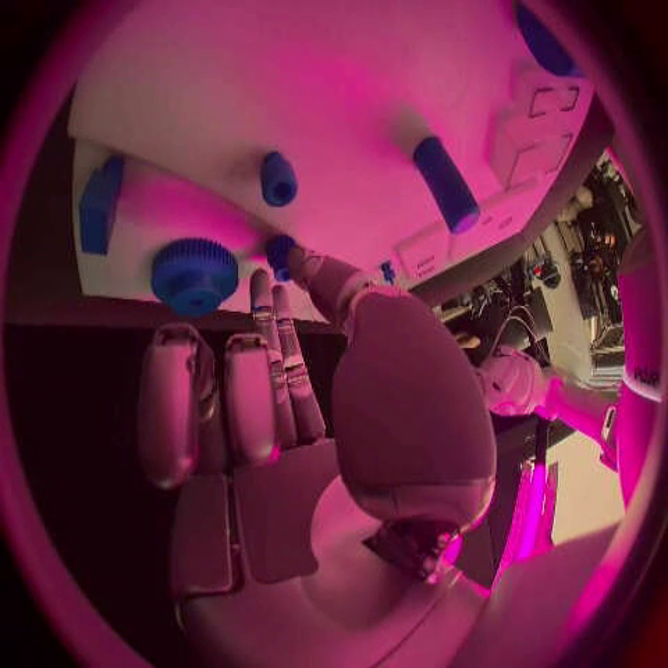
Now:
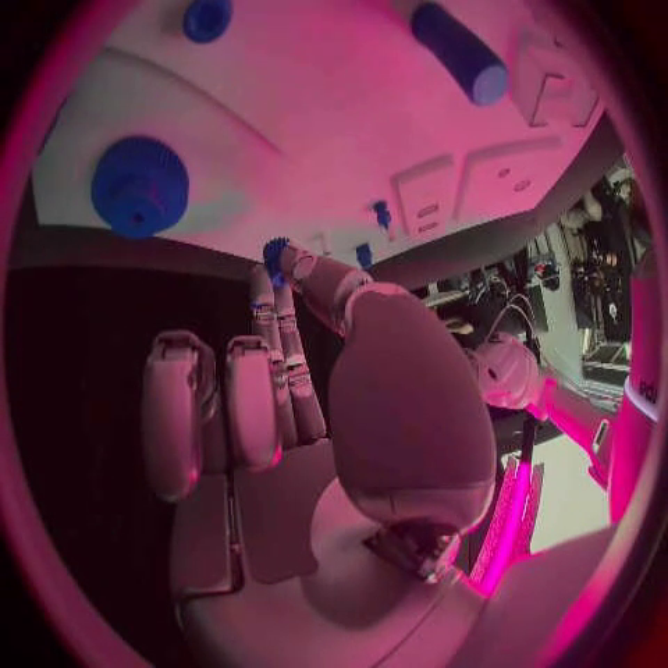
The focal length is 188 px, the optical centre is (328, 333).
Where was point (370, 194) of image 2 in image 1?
[378, 259]
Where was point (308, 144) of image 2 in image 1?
[331, 237]
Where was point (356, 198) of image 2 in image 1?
[366, 263]
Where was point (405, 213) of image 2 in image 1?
[406, 267]
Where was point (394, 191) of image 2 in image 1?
[396, 255]
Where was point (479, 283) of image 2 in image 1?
[480, 295]
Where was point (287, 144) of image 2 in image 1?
[316, 239]
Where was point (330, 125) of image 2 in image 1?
[349, 224]
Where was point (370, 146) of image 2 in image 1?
[378, 231]
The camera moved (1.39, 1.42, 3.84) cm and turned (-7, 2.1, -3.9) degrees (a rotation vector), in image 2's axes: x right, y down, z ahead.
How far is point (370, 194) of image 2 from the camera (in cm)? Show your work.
Same point in image 1: (378, 259)
Lens distortion: too large to triangulate
Depth ≈ 14.3 cm
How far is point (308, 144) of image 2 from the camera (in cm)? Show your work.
Same point in image 1: (331, 237)
Lens distortion: too large to triangulate
Depth ≈ 8.7 cm
